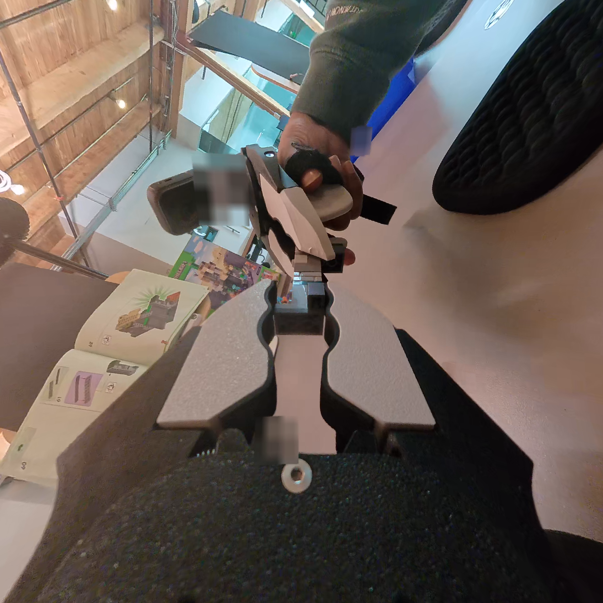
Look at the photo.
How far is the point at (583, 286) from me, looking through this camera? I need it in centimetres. 13.5
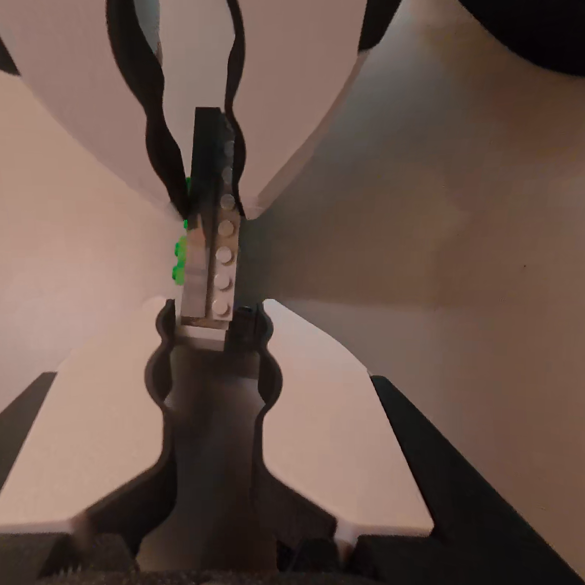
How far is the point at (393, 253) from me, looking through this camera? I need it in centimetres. 16.1
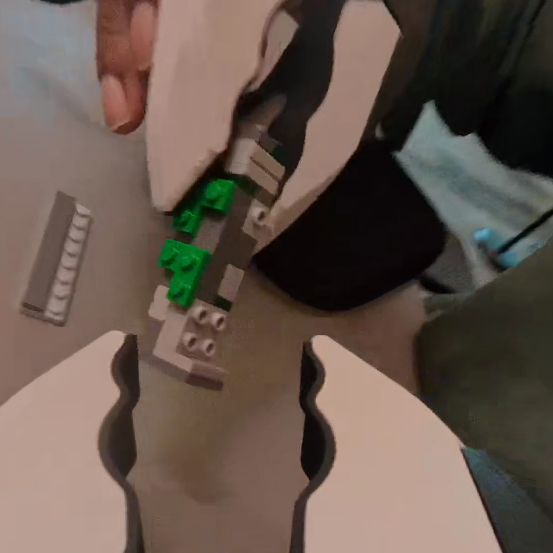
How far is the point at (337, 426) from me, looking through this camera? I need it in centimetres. 9.5
